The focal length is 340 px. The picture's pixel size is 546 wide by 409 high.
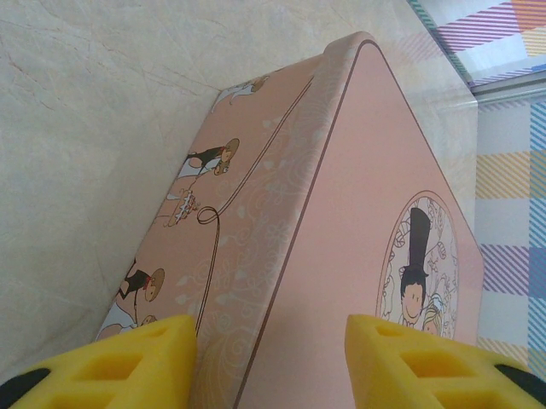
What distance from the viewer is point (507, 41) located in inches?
19.94

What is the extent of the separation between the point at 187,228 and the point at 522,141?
0.715 meters

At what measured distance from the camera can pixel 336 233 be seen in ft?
0.370

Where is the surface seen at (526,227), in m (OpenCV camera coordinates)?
(0.469, 0.039, 0.601)

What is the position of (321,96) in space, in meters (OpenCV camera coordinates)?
(0.019, -0.039, 0.119)

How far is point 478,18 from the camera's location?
0.455 meters

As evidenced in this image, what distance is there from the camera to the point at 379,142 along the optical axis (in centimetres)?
13.7

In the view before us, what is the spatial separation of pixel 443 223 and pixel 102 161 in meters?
0.182

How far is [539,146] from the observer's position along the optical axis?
601mm

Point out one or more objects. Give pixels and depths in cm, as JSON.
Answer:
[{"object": "pink tin", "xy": [341, 214], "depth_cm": 11.5}]

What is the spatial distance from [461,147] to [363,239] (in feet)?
1.669

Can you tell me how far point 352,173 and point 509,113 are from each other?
694mm

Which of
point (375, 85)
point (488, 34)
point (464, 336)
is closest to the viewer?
point (375, 85)

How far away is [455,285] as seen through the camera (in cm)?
21.3

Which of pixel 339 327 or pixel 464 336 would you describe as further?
pixel 464 336

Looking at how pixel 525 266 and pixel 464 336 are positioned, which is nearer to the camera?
pixel 464 336

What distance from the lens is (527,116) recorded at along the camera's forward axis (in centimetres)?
61.8

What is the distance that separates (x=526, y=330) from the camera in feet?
1.917
